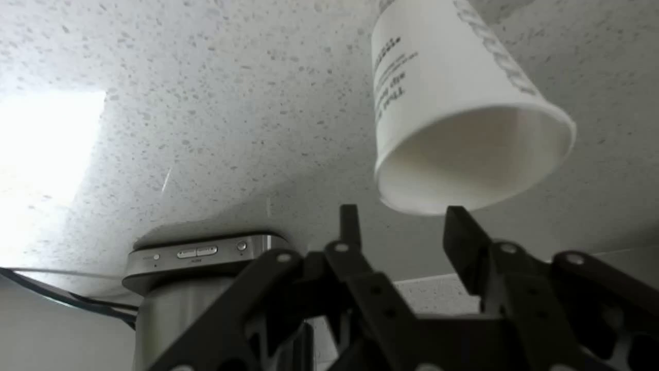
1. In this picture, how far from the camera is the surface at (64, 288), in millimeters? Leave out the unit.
481
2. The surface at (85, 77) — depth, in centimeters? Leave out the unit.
20.7
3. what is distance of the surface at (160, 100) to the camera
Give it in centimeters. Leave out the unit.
22.7
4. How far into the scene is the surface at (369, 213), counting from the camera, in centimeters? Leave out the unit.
39.2
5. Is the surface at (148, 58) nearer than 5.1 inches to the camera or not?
No.
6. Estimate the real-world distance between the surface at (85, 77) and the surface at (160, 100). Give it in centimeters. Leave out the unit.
3.9
